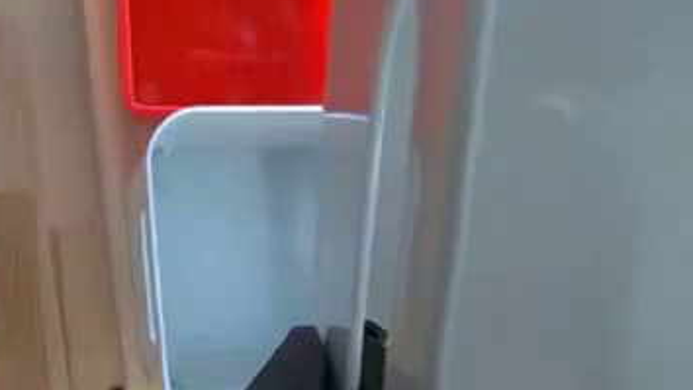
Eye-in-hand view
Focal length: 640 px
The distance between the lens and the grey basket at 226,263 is 0.36 meters.
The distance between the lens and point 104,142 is 0.37 meters.
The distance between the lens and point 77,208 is 0.36 meters.
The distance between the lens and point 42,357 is 0.34 meters.
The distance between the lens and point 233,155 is 0.37 meters.
